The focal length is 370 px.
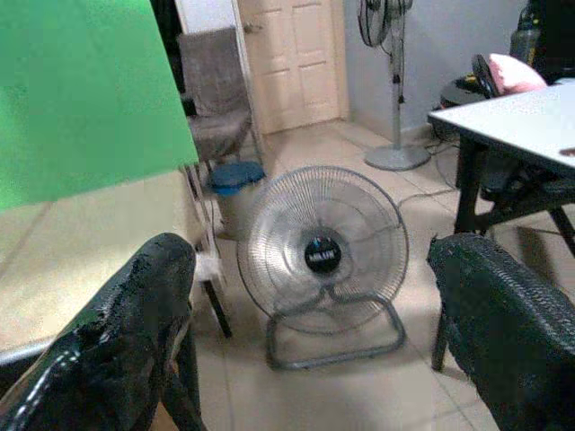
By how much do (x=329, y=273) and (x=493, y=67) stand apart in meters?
0.68

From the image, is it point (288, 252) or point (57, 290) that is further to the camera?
point (288, 252)

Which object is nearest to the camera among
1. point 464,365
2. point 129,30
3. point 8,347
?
point 464,365

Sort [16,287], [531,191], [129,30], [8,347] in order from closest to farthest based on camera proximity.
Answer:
[8,347]
[16,287]
[129,30]
[531,191]

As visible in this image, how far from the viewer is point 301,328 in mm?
969

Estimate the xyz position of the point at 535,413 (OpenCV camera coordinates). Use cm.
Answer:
(4.4, 3.6, 6.4)

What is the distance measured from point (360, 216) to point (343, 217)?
4.1cm

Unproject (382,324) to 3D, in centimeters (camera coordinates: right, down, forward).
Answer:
(26.8, 31.9, 103.0)

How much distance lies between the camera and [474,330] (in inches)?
3.12

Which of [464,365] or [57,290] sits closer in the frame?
[464,365]

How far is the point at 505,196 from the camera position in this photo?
901mm

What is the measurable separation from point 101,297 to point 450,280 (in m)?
0.08

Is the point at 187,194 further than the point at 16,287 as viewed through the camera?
Yes

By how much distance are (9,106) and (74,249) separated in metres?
0.24

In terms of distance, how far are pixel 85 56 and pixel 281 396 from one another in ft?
2.74

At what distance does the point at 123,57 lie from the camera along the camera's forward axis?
1.684 ft

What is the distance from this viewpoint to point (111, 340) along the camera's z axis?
0.202 feet

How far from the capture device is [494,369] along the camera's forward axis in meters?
0.07

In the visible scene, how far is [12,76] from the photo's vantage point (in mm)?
498

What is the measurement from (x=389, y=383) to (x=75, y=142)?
844mm

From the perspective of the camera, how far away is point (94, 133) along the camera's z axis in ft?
1.80

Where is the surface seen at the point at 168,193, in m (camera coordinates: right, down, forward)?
(-0.175, -0.028, 0.533)

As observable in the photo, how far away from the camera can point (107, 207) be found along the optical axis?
0.53 meters
